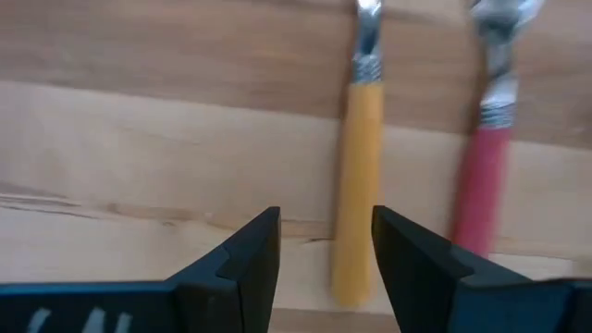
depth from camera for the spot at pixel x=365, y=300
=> 5.5 inches.
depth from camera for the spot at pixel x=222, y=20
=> 4.4 inches.
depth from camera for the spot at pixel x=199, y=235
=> 5.0 inches.
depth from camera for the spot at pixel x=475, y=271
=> 2.4 inches.
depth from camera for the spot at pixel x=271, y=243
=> 3.3 inches.
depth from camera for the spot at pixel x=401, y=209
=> 5.3 inches.
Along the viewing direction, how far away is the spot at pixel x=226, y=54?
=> 4.5 inches.
